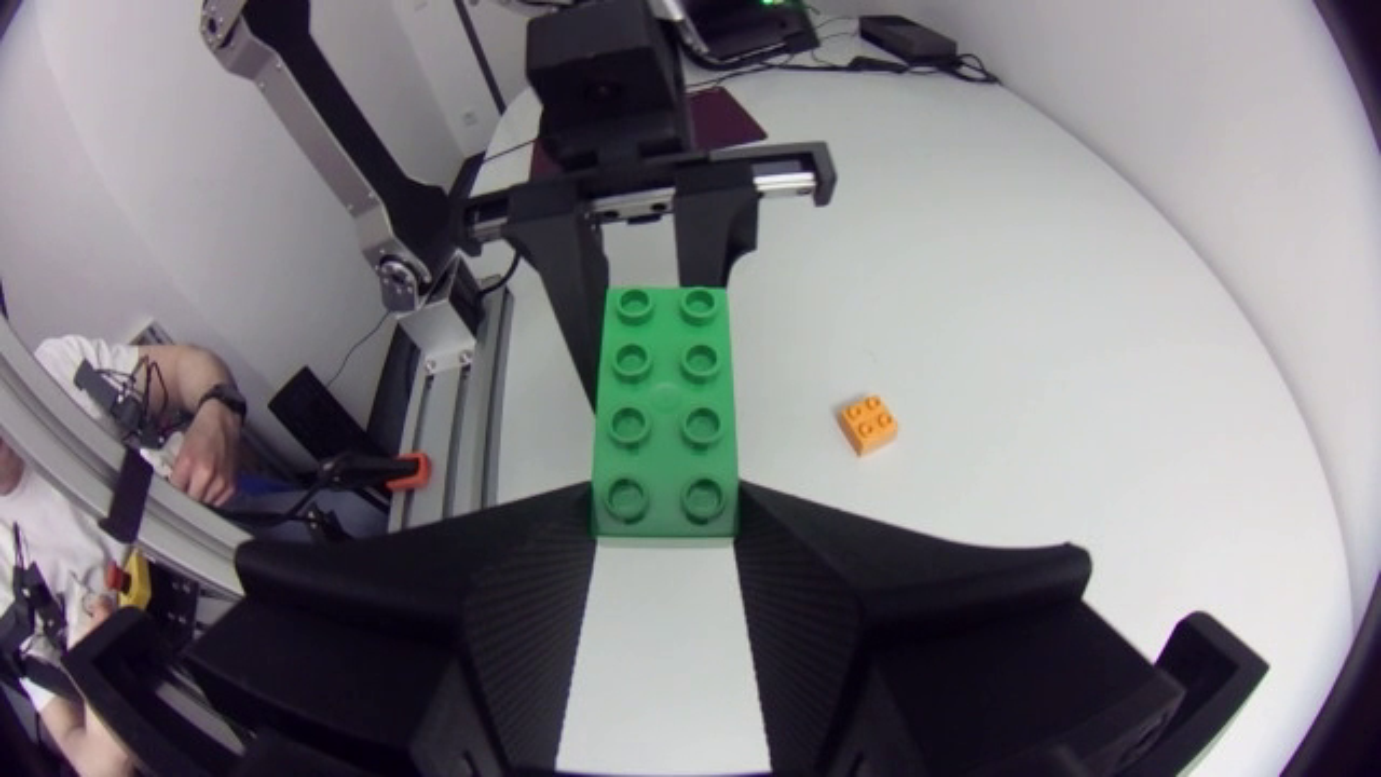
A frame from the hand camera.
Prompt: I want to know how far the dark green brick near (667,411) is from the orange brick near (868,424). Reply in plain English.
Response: ~24.5 cm

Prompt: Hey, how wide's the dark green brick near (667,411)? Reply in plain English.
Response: About 3.1 cm.

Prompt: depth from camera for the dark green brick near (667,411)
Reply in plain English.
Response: 11.3 cm or so.

